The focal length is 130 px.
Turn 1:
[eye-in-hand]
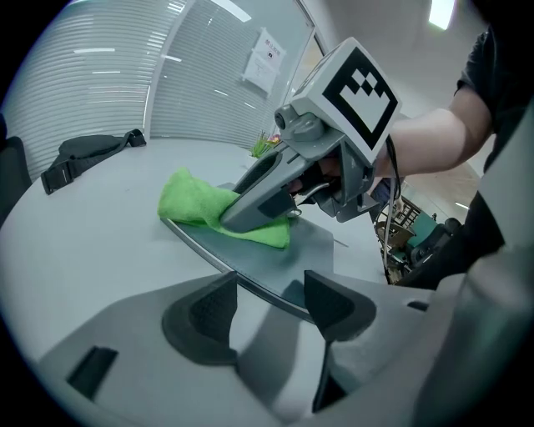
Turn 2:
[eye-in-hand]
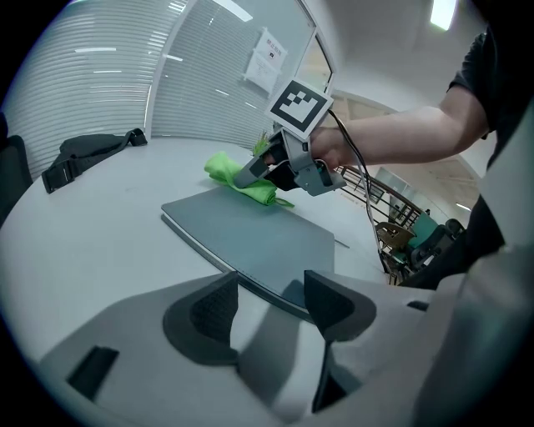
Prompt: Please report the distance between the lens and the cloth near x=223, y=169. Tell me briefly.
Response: Its depth is about 208mm.

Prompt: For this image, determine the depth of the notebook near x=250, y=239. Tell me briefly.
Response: That's 138mm.

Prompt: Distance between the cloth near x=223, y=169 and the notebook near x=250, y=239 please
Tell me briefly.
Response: Looks like 139mm.

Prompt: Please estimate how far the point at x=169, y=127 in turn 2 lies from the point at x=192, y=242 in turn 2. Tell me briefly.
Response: Roughly 795mm.

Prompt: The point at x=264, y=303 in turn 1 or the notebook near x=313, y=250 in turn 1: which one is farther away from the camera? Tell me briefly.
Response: The notebook near x=313, y=250 in turn 1 is further away.

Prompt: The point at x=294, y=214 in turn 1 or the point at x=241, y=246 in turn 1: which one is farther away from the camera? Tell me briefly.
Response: The point at x=294, y=214 in turn 1 is further away.

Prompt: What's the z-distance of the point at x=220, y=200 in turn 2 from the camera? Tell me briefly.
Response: It's 182mm away.

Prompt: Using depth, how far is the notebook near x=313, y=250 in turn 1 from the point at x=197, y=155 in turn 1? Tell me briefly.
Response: Around 461mm.

